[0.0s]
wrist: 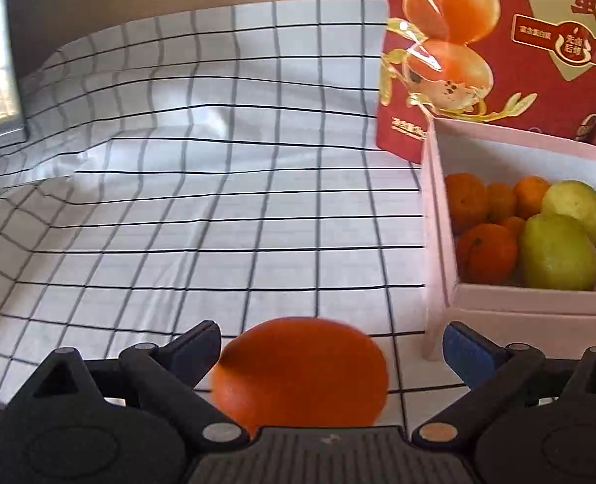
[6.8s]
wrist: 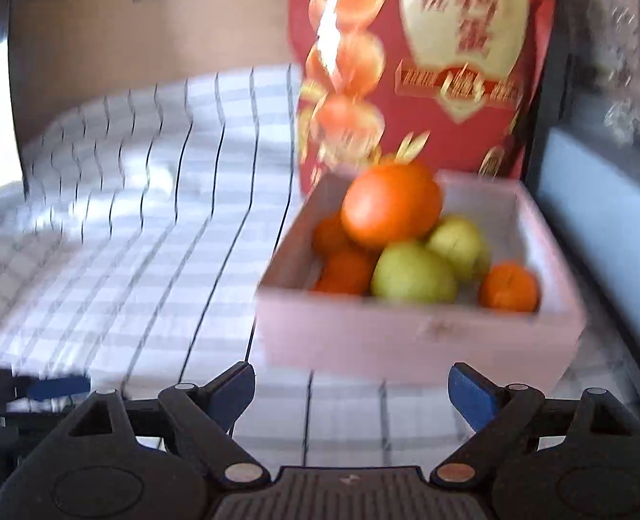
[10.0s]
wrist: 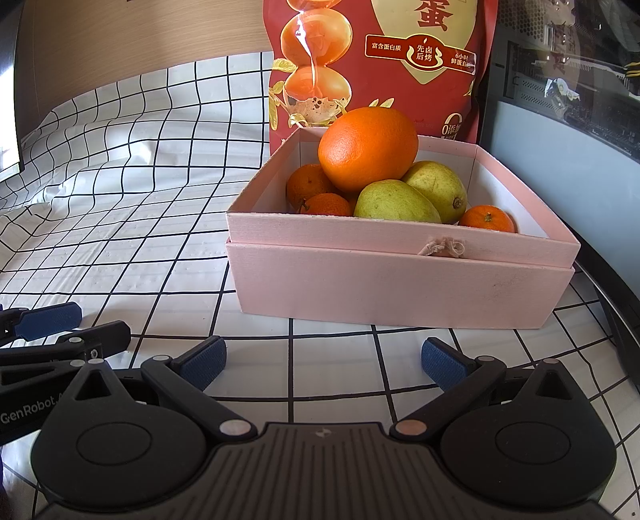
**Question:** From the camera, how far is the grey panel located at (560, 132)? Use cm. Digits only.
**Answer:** 18.7

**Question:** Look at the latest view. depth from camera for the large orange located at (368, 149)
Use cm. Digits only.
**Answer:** 19.6

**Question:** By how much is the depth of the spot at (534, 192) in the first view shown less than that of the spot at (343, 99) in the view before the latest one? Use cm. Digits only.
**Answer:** 7.3

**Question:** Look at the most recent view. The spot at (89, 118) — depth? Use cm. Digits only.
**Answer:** 33.4

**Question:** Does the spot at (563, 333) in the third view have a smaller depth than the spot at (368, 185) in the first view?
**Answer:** yep

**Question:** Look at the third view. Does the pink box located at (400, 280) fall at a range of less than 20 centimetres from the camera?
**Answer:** yep

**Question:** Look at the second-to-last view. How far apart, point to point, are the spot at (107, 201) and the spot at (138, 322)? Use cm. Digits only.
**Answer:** 22.2

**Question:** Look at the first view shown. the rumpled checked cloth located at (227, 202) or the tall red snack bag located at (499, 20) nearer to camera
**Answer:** tall red snack bag

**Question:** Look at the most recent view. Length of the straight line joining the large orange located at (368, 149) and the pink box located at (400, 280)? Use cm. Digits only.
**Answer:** 10.2

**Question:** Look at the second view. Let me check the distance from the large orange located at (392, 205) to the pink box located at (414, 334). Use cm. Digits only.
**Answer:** 10.2

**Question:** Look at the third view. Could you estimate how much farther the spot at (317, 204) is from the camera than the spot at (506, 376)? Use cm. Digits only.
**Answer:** 12.9

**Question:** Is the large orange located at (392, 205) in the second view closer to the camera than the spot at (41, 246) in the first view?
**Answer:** yep

